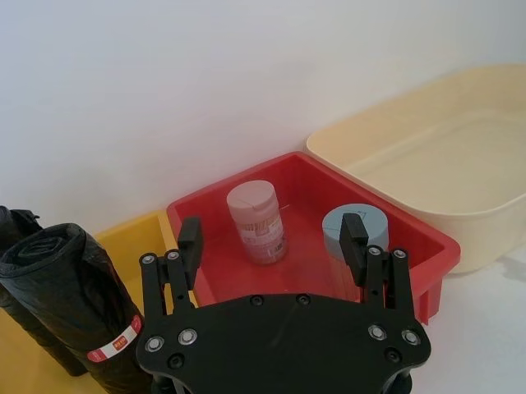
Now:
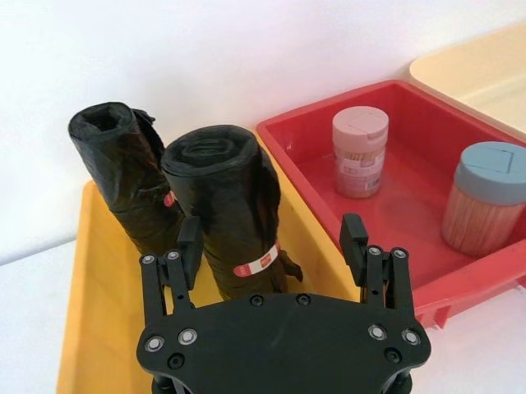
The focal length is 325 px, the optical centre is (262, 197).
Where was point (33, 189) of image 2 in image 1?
out of view
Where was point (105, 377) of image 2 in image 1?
out of view
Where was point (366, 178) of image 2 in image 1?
[265, 245]
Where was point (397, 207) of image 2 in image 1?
[300, 269]
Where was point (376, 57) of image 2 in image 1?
[276, 134]
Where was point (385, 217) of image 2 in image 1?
[288, 281]
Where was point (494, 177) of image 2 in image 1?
hidden
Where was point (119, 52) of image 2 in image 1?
[22, 159]
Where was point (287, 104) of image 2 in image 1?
[197, 184]
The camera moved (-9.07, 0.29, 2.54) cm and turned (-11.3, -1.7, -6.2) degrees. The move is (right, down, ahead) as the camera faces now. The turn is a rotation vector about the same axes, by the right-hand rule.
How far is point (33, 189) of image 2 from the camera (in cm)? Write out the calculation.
Same point in image 1: out of view, so can't triangulate
Depth ~ 30.0 cm
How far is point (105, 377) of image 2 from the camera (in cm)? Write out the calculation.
Same point in image 1: out of view, so can't triangulate
Depth ~ 20.8 cm
